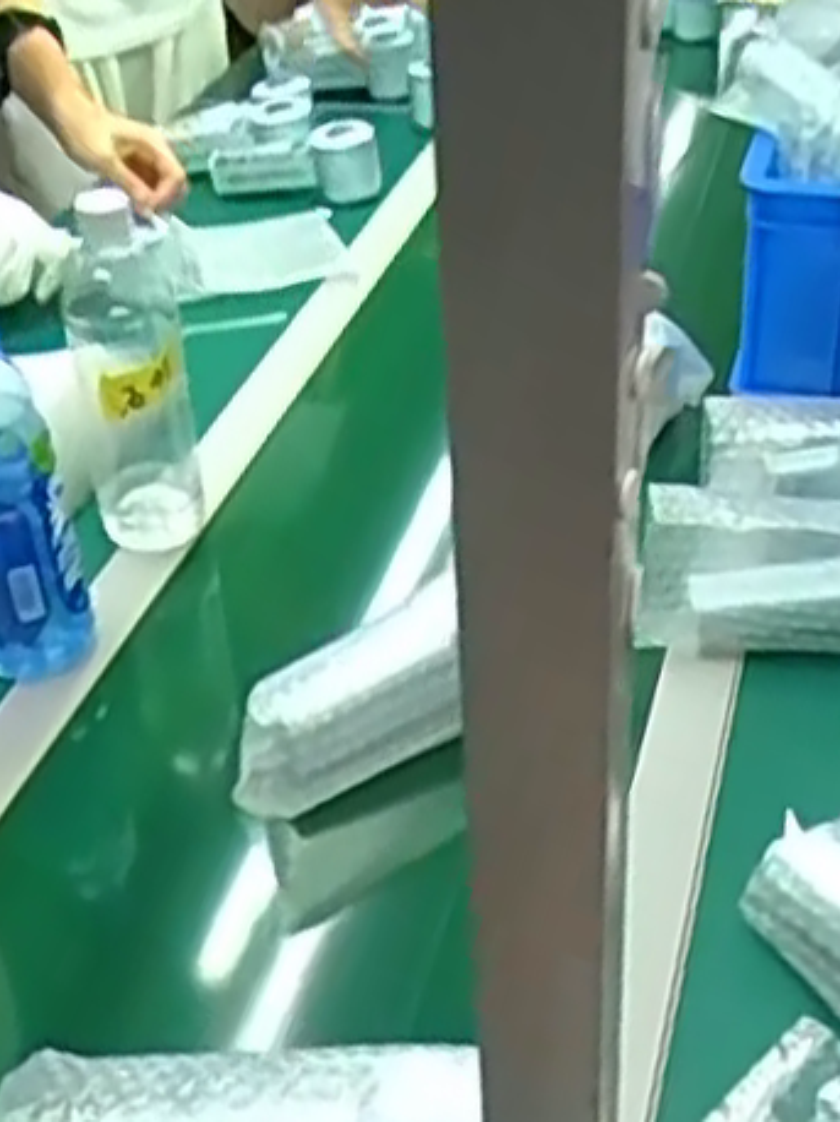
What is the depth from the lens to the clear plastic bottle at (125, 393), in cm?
91.8
